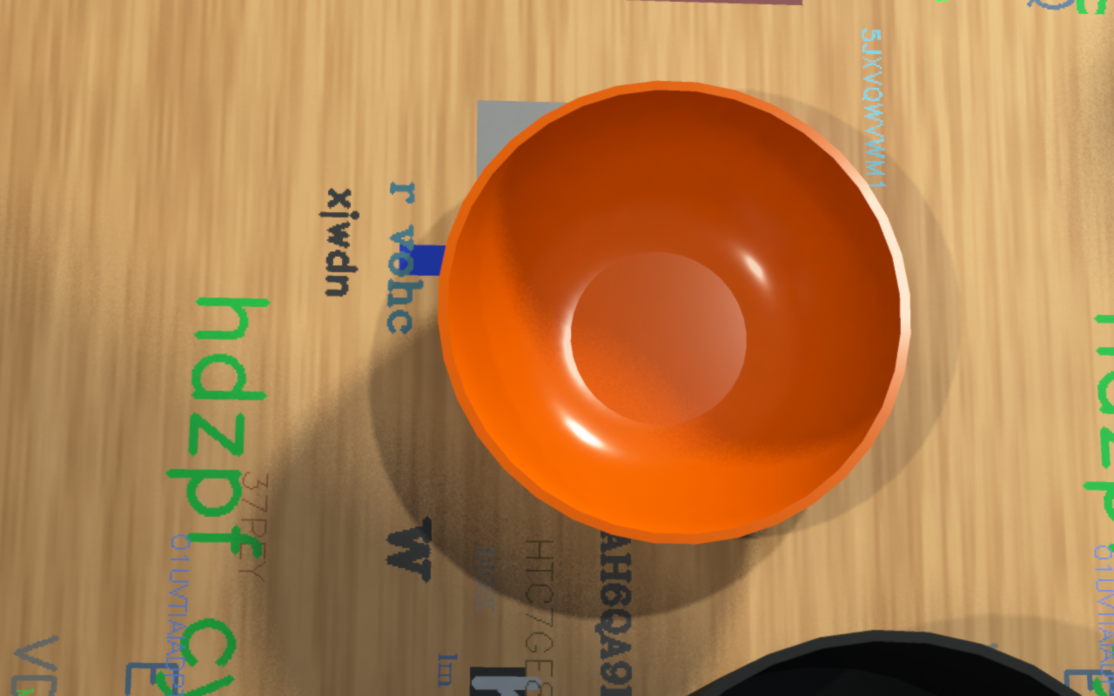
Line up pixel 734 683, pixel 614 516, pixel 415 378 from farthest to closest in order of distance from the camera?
pixel 415 378 > pixel 614 516 > pixel 734 683

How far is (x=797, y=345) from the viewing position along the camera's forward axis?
2.038 feet

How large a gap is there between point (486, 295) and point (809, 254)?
0.342ft

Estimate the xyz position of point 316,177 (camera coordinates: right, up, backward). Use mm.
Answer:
(-78, 55, -632)

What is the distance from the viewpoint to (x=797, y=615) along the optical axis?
61.3 centimetres

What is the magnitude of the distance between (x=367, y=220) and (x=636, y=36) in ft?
0.361

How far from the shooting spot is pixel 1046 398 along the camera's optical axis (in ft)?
2.076

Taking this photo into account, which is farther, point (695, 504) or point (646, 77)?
point (646, 77)

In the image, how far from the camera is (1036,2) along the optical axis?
26.06 inches

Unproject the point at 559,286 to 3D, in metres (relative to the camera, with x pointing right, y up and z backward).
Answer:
(0.001, 0.020, -0.625)

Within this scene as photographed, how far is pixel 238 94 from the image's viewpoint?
0.636 m

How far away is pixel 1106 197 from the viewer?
2.129 feet

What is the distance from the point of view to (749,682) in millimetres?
603

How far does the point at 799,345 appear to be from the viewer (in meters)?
0.621

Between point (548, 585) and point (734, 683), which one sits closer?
point (734, 683)

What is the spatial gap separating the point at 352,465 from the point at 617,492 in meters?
0.085

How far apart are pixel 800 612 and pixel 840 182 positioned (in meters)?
0.136
